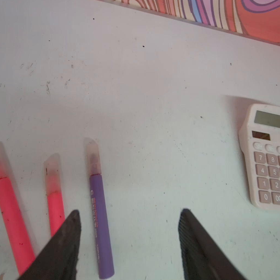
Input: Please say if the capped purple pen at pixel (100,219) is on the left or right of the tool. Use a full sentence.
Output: Relative to the gripper, the capped purple pen at pixel (100,219) is on the left.
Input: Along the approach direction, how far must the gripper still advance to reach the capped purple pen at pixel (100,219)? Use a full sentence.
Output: Projected onto the approach axis, the distance from the fingertips to the capped purple pen at pixel (100,219) comes to 0.070 meters.
